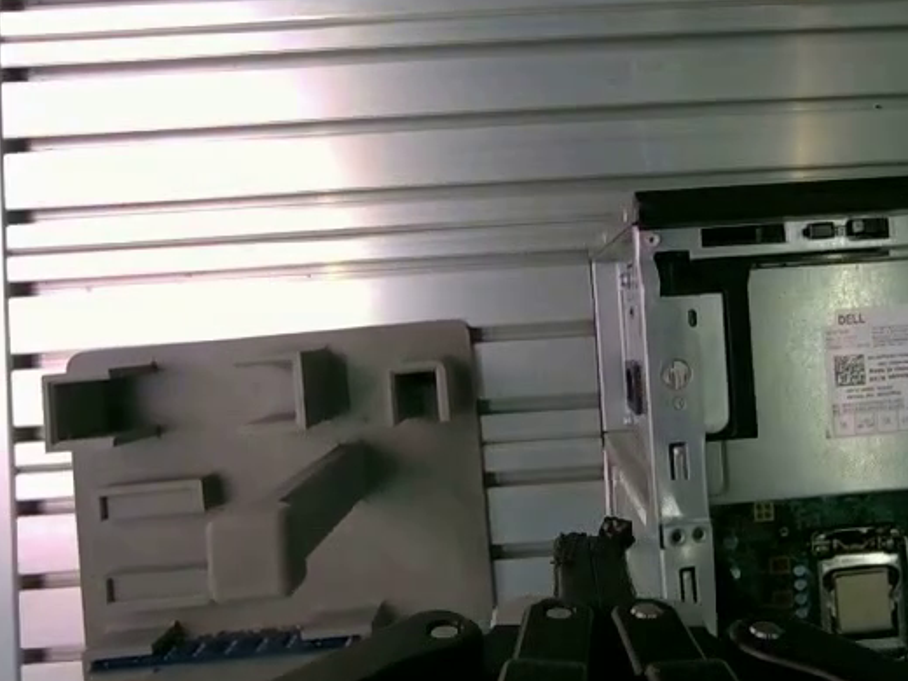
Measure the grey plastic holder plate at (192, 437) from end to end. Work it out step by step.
Actual size: about 21.7 cm
Edge pixels: (77, 507), (481, 469)
Apparent size = sqrt((481 - 77)^2 + (507 - 469)^2) = 406 px
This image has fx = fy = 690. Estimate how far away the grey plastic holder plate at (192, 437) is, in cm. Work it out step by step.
Depth = focal length * actual size / apparent size = 690 * 21.7 / 406 = 36.9 cm
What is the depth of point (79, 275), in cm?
37.8
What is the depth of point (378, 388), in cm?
37.1
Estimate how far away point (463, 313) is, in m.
0.380
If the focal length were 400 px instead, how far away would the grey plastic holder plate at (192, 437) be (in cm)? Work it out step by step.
Depth = focal length * actual size / apparent size = 400 * 21.7 / 406 = 21.4 cm
